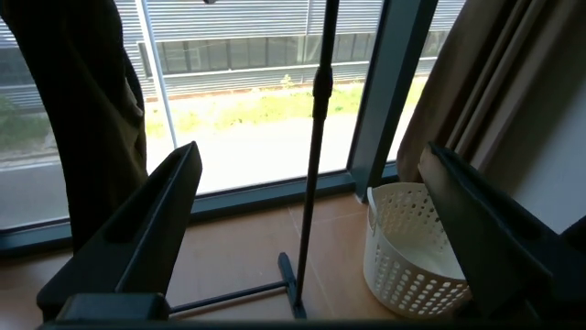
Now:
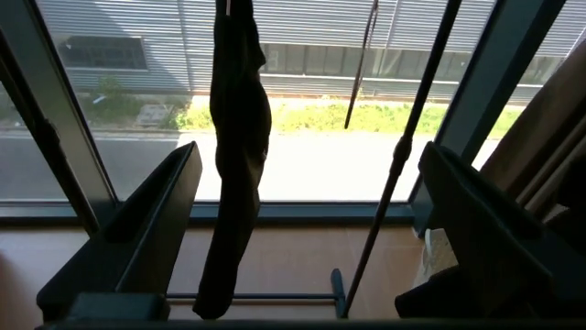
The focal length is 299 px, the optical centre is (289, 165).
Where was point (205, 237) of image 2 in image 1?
hidden
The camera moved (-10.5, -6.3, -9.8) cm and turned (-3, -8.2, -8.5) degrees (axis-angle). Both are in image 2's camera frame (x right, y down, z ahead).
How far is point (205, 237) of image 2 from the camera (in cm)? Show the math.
In image 1: hidden, so can't triangulate
Depth ≈ 135.4 cm
